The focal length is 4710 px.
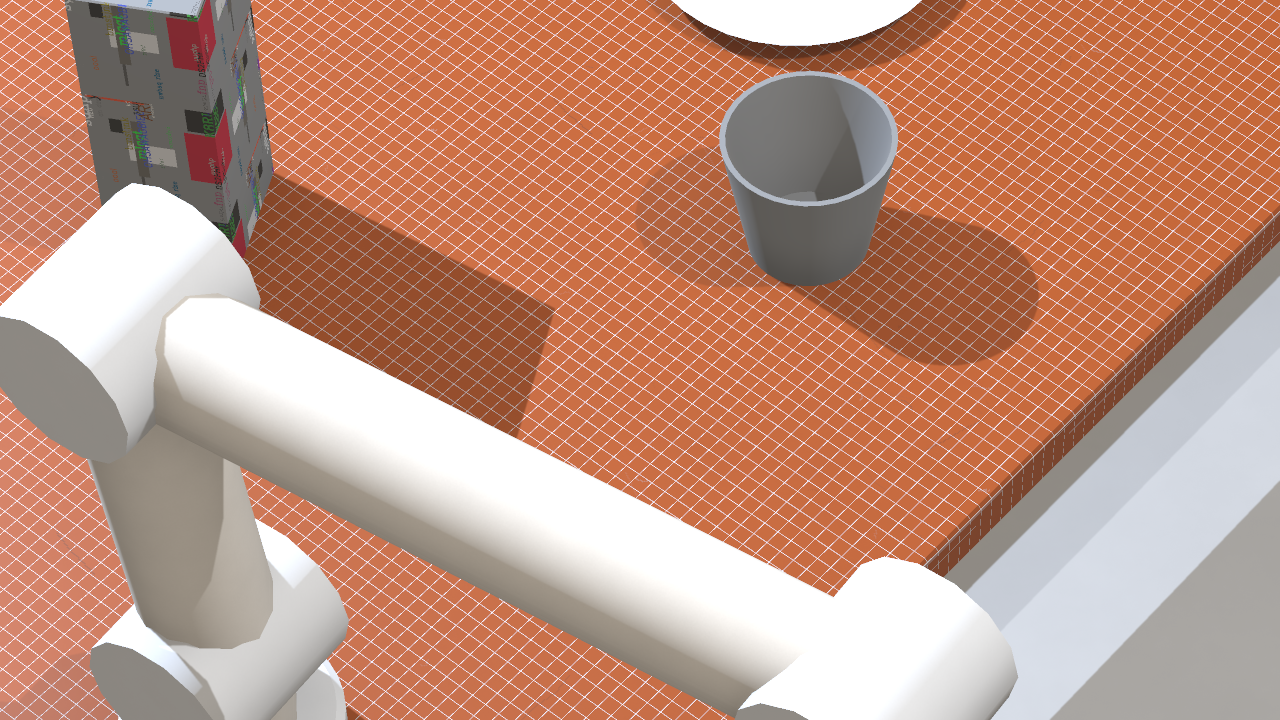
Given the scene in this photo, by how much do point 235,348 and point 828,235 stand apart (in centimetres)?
47.5

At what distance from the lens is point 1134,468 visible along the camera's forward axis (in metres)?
3.244

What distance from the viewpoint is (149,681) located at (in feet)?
6.935

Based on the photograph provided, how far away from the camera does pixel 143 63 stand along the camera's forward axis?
228.0 cm

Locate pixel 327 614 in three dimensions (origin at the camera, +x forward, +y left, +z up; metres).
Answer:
(2.141, 0.142, -0.116)

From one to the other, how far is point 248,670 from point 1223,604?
3.945 ft

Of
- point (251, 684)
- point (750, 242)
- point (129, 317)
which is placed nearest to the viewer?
point (129, 317)

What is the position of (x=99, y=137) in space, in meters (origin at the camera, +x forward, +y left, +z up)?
(2.333, 0.268, 0.110)

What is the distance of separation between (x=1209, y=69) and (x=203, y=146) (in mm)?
537

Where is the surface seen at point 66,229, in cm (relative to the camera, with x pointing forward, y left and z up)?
(242.3, 29.5, 6.7)

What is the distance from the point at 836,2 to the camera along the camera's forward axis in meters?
2.501

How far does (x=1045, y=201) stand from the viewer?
7.931 ft

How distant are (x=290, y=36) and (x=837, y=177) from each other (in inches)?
12.26

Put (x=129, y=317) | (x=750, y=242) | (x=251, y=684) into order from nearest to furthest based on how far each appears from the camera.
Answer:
1. (x=129, y=317)
2. (x=251, y=684)
3. (x=750, y=242)

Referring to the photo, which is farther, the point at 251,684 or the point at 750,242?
the point at 750,242

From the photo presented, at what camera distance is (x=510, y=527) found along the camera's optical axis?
1919 millimetres

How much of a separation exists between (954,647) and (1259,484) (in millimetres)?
1375

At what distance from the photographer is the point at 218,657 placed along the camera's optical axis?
2.104 m

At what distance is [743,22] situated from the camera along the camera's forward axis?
2.482 metres

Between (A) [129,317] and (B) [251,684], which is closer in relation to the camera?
(A) [129,317]

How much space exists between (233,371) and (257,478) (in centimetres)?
37.6

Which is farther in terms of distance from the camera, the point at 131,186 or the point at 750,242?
the point at 750,242

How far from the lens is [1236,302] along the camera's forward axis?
333.2cm
